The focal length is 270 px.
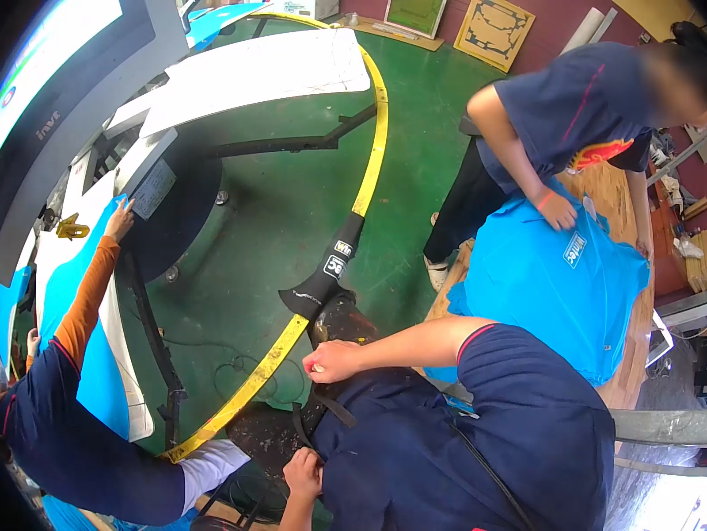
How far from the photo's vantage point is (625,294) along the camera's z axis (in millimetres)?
511

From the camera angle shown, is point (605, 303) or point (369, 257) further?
point (369, 257)

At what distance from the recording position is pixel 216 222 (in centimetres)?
143.1

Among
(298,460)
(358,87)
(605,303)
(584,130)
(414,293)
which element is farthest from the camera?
(414,293)

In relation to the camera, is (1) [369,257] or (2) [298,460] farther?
(1) [369,257]

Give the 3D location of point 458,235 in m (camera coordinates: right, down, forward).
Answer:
(0.385, -0.112, 0.942)

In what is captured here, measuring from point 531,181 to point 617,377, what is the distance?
0.742 meters

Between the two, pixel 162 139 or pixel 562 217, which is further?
pixel 162 139

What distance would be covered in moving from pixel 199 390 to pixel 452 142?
2325 millimetres

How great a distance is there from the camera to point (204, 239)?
1414mm

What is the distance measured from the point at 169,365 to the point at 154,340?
4.97 inches

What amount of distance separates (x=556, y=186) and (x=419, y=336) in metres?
0.624

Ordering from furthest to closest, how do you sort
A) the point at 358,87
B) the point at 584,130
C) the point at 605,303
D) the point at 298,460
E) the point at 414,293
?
1. the point at 414,293
2. the point at 358,87
3. the point at 605,303
4. the point at 298,460
5. the point at 584,130

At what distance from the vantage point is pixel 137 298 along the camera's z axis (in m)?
0.875

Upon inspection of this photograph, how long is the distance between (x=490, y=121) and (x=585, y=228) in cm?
45.0

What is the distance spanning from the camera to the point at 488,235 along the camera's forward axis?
63.3 cm

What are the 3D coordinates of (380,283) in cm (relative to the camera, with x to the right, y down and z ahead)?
(14.1, 9.4, 140.2)

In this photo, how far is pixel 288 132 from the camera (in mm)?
1775

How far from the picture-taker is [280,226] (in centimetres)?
147.3

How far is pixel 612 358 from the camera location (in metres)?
0.458

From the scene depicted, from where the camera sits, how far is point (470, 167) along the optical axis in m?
0.700

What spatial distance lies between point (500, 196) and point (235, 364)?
1.343m

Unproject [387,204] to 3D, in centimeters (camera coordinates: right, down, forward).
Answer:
(19.9, -36.3, 156.6)
